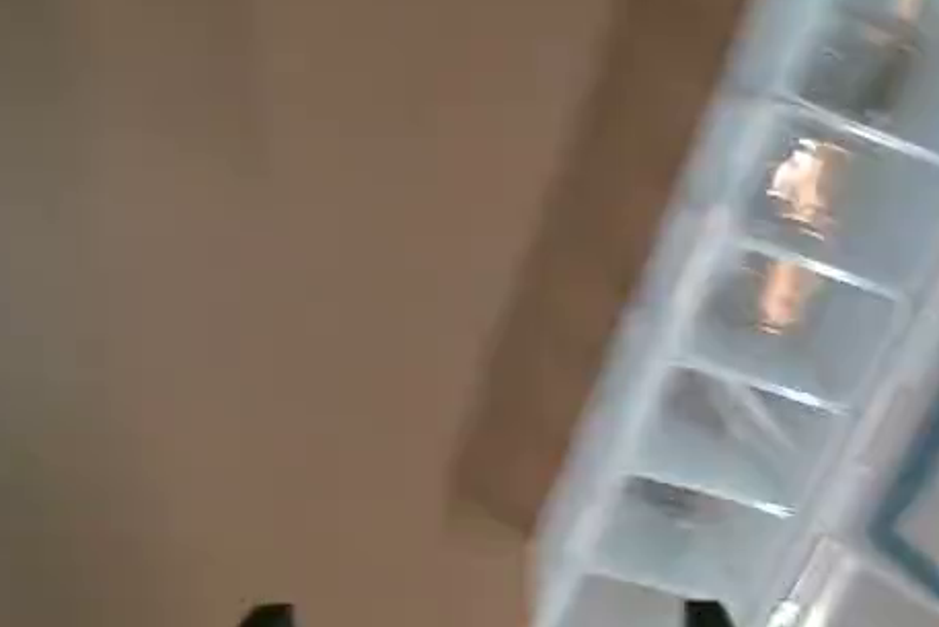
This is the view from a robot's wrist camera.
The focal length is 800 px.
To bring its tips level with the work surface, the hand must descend 11 in.
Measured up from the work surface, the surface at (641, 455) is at 4 in.
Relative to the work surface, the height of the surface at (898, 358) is 4 in.
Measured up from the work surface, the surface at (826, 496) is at 4 in.
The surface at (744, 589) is 3 in above the work surface.
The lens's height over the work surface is 16 in.
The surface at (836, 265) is 3 in above the work surface.
